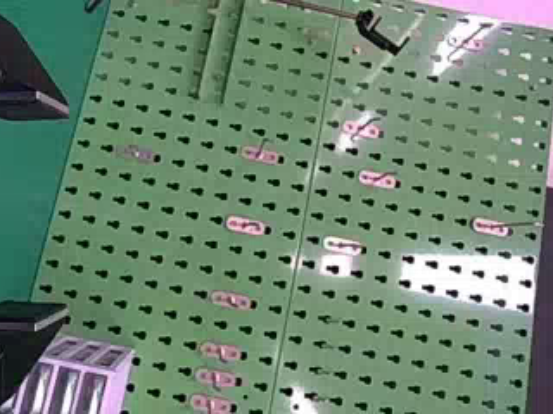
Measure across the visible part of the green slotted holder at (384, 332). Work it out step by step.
Actual size ≈ 99.6 cm
Edge pixels: (58, 201), (542, 215)
Size in pixels = √((542 - 58)² + (215 - 201)²) = 484 px
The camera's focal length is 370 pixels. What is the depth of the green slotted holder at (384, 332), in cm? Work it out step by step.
Depth = focal length · actual size / size in pixels = 370 · 99.6 / 484 = 76.1 cm
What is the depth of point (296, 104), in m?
0.783
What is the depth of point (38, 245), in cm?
70.8
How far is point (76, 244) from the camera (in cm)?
73.2
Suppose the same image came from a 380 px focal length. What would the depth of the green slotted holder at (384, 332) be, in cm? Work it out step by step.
Depth = focal length · actual size / size in pixels = 380 · 99.6 / 484 = 78.2 cm
